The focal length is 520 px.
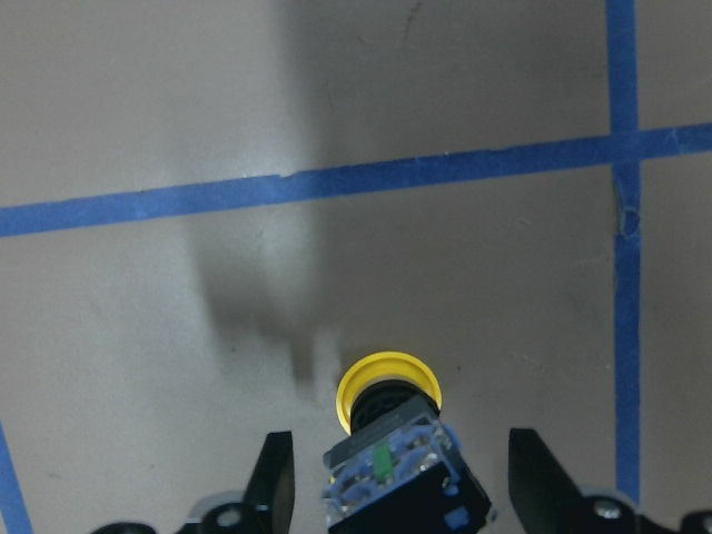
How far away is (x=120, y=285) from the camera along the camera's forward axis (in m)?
0.182

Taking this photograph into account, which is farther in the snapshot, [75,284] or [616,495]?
[616,495]

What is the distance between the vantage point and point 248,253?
182mm

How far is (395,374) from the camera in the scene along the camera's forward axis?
0.187m

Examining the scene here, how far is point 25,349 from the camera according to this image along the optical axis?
0.185 m

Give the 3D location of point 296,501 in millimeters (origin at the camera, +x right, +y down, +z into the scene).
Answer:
(-25, 92, 204)

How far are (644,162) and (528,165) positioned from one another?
0.138ft

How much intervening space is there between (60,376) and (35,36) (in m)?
0.117

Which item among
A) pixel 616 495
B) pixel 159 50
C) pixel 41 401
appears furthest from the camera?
pixel 616 495

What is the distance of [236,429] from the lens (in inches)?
7.73

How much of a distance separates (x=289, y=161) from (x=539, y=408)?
0.436 ft

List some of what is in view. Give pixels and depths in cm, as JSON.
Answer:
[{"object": "yellow button", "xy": [386, 364], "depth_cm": 19.0}]

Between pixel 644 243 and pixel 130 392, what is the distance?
197 mm

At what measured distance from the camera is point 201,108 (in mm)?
172

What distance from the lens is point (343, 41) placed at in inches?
6.68

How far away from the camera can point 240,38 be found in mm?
168

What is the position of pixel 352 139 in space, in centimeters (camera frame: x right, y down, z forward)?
(-0.2, -4.4, 17.6)
